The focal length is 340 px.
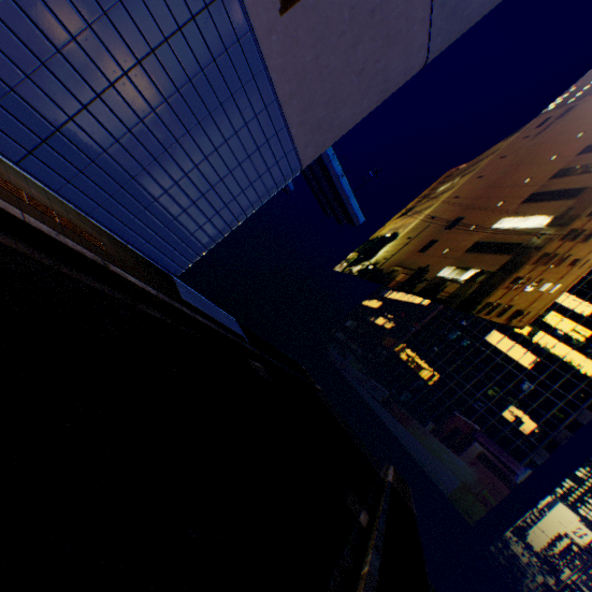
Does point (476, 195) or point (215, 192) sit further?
point (476, 195)

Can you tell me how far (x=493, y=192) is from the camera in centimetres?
3597

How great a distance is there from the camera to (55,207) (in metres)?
5.27

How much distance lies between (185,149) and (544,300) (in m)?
21.1

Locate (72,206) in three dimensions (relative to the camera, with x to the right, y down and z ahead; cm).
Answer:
(-409, -165, 600)

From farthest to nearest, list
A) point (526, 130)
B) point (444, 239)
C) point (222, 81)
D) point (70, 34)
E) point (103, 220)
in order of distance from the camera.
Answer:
point (526, 130), point (444, 239), point (103, 220), point (222, 81), point (70, 34)

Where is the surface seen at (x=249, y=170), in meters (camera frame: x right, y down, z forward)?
(-1.12, -3.04, 8.05)

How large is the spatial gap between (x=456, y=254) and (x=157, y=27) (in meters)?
30.7

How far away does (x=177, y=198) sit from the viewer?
733 centimetres

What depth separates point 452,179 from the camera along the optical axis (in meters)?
48.5

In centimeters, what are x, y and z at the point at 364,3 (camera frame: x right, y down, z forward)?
(140, -604, 688)

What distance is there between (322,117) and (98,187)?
544 centimetres

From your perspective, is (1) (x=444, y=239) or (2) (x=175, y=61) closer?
(2) (x=175, y=61)

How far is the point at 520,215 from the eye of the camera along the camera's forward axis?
28.9 metres

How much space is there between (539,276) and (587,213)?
250 inches

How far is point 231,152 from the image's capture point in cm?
736

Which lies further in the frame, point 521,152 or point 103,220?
point 521,152

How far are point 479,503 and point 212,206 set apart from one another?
331ft

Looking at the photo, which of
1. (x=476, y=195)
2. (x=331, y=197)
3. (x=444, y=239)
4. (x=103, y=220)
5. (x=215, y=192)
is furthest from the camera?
(x=331, y=197)

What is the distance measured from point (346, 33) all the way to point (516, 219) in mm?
27513

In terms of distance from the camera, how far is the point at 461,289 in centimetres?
2617

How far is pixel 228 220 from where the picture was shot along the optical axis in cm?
879

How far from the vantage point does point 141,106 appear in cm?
558
